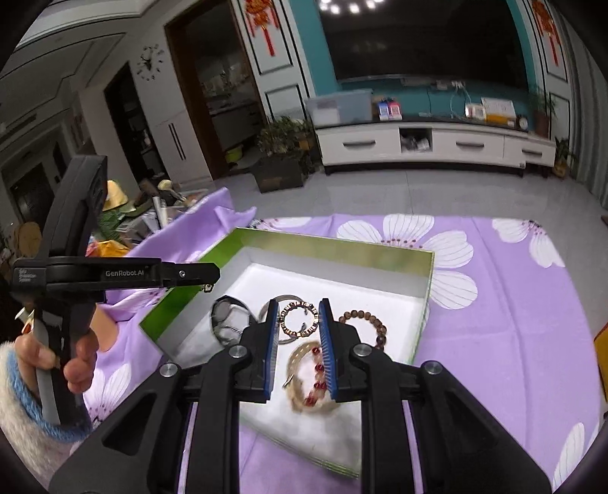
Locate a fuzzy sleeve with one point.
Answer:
(25, 425)

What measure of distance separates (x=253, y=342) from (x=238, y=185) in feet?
7.26

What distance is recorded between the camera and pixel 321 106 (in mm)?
1439

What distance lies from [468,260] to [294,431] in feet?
0.99

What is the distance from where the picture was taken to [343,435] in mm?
153

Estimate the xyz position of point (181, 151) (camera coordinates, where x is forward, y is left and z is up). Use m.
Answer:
(2.408, 1.446, 1.162)

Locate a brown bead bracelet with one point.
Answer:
(364, 323)

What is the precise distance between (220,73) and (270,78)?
92.07 inches

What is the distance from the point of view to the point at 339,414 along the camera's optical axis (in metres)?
0.17

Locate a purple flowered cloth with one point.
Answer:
(512,303)

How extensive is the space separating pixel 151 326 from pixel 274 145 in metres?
1.83

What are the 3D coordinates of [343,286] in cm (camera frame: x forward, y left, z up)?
(29.3, -5.4, -5.0)

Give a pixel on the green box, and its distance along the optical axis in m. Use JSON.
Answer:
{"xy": [334, 249], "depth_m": 0.267}

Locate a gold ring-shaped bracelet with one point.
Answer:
(298, 319)

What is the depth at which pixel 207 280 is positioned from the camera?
0.606 feet

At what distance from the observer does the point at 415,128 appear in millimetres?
1357

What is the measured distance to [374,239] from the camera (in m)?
0.36

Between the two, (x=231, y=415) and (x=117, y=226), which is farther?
(x=117, y=226)

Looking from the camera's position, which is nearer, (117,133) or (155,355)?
(155,355)

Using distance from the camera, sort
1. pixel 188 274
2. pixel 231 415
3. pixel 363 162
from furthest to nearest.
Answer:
pixel 363 162 > pixel 188 274 > pixel 231 415

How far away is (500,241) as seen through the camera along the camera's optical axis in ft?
0.89

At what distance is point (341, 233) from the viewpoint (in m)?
0.39

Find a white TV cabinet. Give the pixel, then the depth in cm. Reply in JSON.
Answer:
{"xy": [437, 146], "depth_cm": 131.9}
